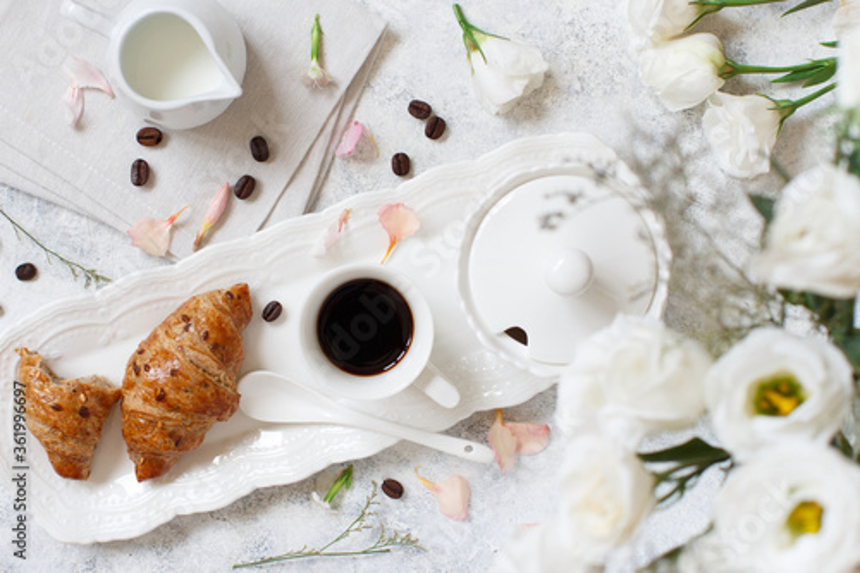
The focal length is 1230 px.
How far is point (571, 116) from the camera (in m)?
0.656
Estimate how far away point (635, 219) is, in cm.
60.3
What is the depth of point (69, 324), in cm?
65.3
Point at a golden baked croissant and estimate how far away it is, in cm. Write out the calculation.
Pixel: (184, 379)
Opposite edges: (135, 472), (236, 284)
Size in pixels = √((236 − 135)² + (472 − 284)²) = 213 px
Physical size ≈ 10.8 cm
Distance = focal length × physical size / size in pixels = 1230 × 10.8 / 213 = 62.4 cm
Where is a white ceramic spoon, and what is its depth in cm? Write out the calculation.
Pixel: (325, 410)
Opposite edges: (239, 388), (492, 456)
Size in pixels = √((492 − 239)² + (456 − 388)²) = 262 px
Physical size ≈ 13.8 cm
Distance = focal length × physical size / size in pixels = 1230 × 13.8 / 262 = 64.8 cm
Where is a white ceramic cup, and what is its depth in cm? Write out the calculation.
Pixel: (365, 332)
Opposite edges: (312, 291), (456, 403)
Size in pixels = √((456 − 312)² + (403 − 291)²) = 182 px
Physical size ≈ 9.1 cm
Distance = focal length × physical size / size in pixels = 1230 × 9.1 / 182 = 61.5 cm
